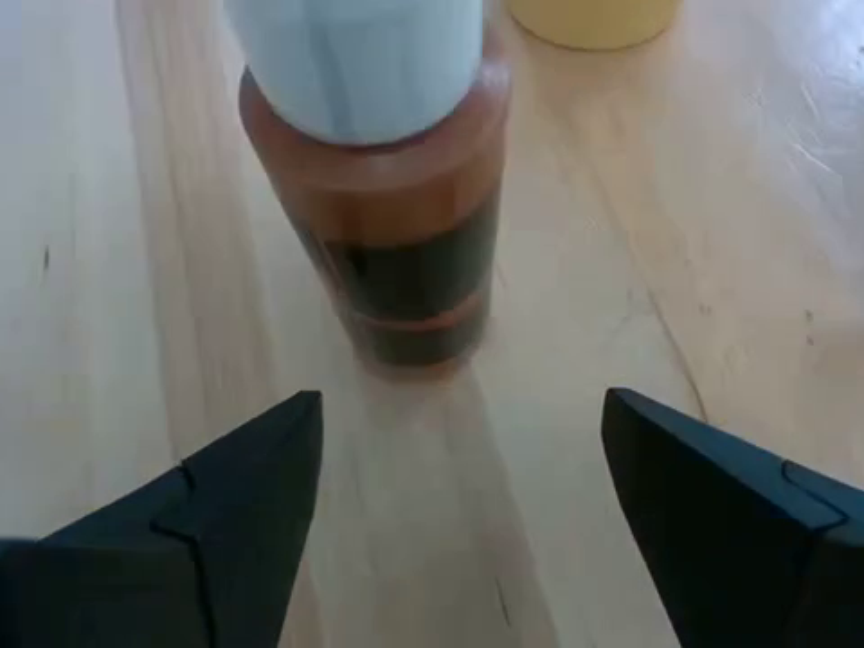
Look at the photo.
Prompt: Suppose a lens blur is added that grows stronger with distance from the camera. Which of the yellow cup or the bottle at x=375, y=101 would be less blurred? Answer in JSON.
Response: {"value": "the bottle"}

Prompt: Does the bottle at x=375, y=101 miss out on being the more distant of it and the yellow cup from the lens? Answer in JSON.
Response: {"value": "yes"}

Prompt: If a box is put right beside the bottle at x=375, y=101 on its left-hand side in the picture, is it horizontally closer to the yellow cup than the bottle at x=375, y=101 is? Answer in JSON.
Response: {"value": "no"}

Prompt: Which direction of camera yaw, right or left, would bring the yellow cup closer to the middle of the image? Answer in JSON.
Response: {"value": "right"}

